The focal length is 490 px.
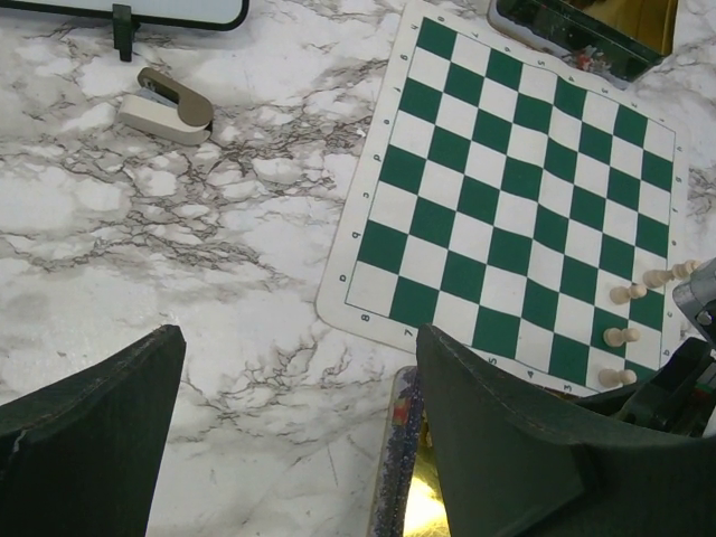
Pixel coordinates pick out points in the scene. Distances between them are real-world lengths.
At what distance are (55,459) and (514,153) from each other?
0.456 meters

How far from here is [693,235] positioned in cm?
50.7

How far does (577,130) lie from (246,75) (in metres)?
0.325

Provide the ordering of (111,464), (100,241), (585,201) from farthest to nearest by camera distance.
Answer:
1. (585,201)
2. (100,241)
3. (111,464)

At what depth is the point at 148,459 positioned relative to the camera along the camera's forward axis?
0.113 m

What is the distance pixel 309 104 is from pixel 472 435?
0.364 metres

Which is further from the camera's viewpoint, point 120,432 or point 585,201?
point 585,201

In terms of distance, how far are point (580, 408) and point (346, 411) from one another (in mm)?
284

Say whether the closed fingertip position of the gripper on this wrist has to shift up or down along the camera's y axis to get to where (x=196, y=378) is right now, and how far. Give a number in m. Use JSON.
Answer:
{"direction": "down", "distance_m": 0.056}

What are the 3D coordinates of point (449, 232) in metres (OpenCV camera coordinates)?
(0.077, -0.031, 0.420)

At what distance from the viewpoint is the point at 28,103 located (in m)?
0.340

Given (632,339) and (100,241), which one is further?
(632,339)

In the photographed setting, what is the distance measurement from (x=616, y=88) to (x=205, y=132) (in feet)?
1.391

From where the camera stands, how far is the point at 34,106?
1.119 feet

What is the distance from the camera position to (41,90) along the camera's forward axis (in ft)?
1.135

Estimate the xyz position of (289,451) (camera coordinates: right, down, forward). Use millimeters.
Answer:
(-49, 129, 336)

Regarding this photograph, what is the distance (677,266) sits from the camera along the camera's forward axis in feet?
1.458

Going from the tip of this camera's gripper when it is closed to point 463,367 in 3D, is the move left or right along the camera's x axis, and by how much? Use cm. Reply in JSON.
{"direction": "right", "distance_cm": 4.1}

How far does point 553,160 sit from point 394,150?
6.39 inches

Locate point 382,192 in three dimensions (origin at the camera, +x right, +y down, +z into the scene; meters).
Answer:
(0.019, -0.063, 0.410)

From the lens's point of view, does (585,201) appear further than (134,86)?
Yes

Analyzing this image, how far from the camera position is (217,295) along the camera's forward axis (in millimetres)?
348

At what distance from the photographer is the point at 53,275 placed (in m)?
0.317

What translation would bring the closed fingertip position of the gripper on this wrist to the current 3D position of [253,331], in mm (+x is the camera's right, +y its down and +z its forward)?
(-59, 26, 202)

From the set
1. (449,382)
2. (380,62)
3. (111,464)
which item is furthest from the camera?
(380,62)

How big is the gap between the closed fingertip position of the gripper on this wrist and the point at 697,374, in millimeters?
204

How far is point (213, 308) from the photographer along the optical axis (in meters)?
0.345
